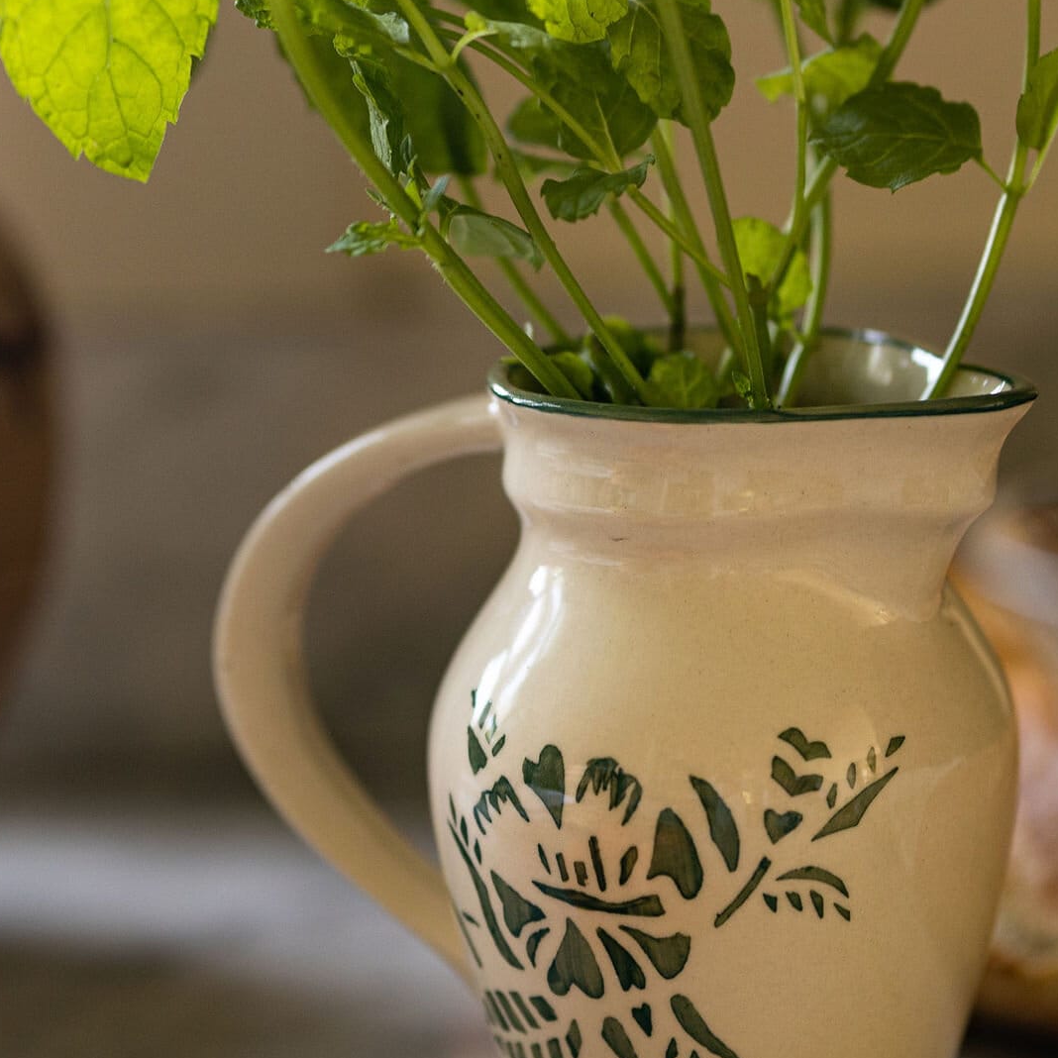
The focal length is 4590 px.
**Question:** Work out which of the surface at (371, 646) and the jug handle is closer to the camera.
**Answer:** jug handle

**Question:** how far away is the jug rim from the camera in this shot
(Unit: cm) Leave out the unit.
**Answer:** 65.7

**Question:** What is the depth value of the cream ceramic jug @ (690, 775) in cm? Leave out the unit.
**Answer:** 65.3

**Question:** Quick one: the surface at (948, 719) nearer the lens than the surface at (229, 404)?
**Answer:** yep

**Question:** Give the depth of the surface at (526, 979) relative to the camera. (Unit: cm) Leave out the unit.
**Answer:** 66.9

**Question:** Let me check the distance from the cream ceramic jug @ (690, 775) to the jug handle @ (285, 669). (Unit: cm) Leave out the unit.
**Answer:** 9.7

